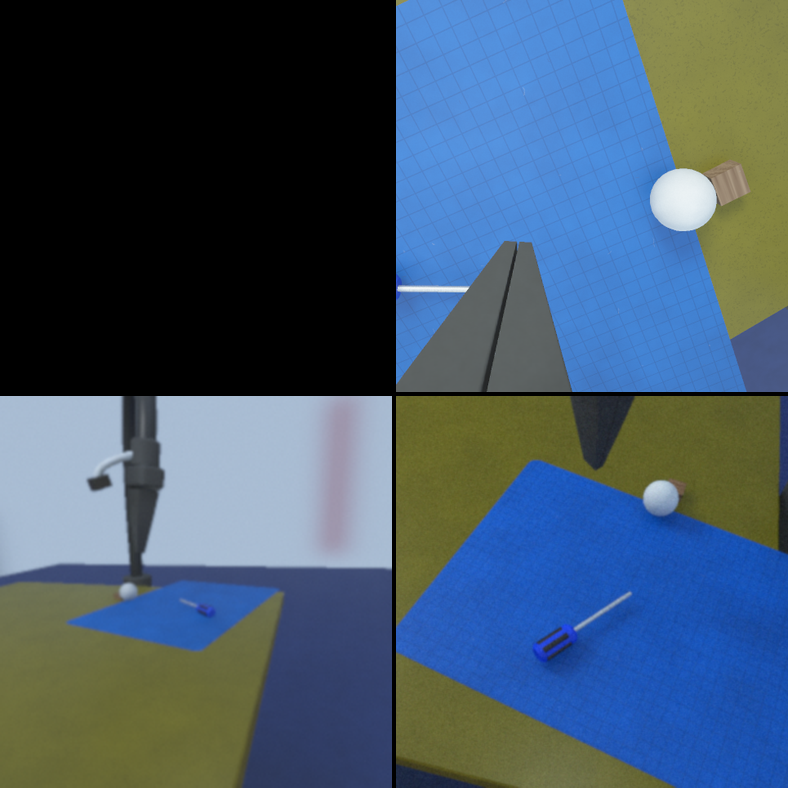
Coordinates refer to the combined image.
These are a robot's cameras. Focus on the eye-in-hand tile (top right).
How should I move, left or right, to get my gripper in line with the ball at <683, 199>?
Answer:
The answer is right.
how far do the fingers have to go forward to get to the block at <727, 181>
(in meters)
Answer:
0.125 meters more.
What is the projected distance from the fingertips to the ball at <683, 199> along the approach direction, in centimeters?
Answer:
9.4 centimeters or so.
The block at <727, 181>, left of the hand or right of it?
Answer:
My answer: right.
